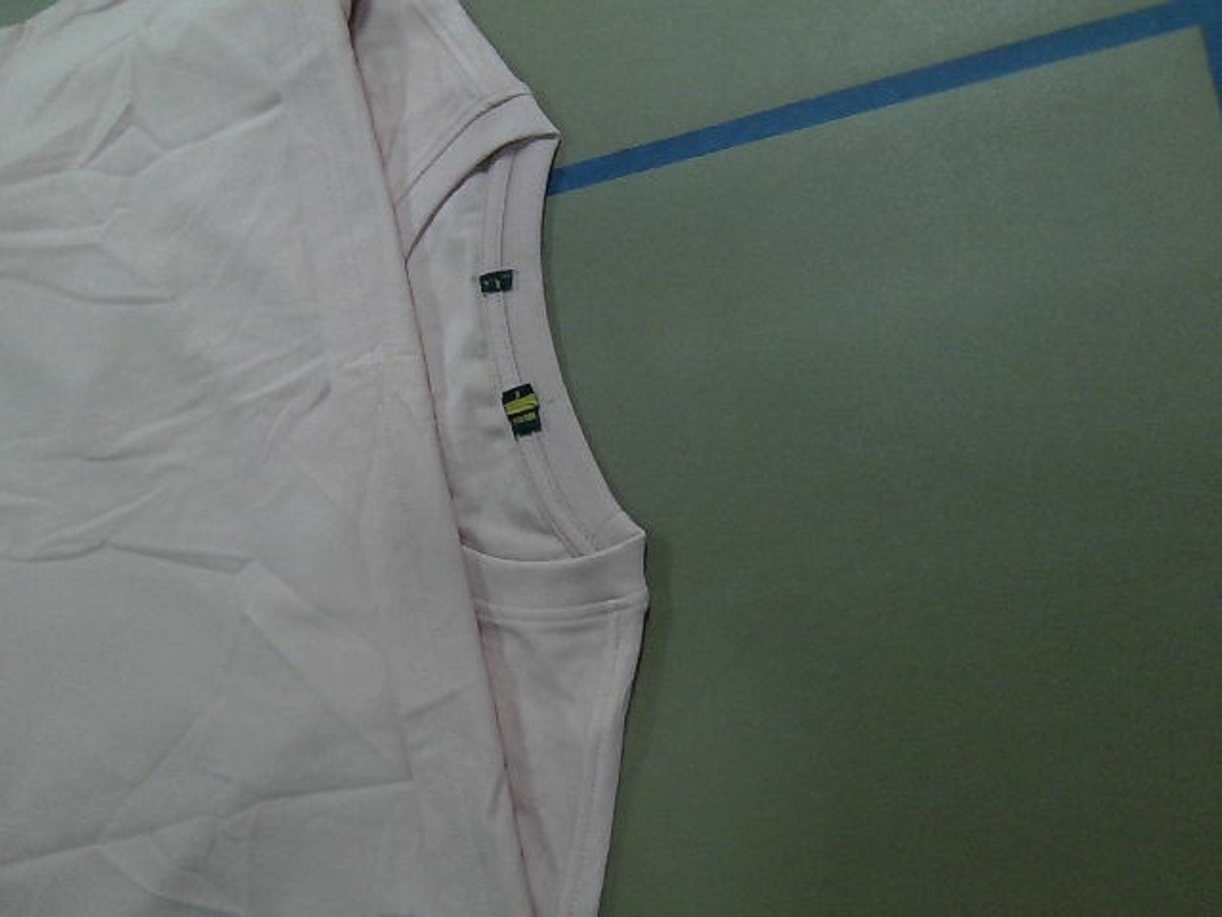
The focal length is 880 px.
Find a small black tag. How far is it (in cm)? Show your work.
Position in the image: (520, 402)
Edges: (515, 387), (531, 432)
Span in pixels = sqrt((531 - 515)**2 + (432 - 387)**2) = 48 px
True span ~ 1.7 cm
Distance from the camera = focal length * true span / span in pixels = 880 * 1.7 / 48 = 31.2 cm
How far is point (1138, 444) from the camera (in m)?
0.257
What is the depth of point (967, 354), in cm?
27.5
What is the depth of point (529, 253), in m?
0.323
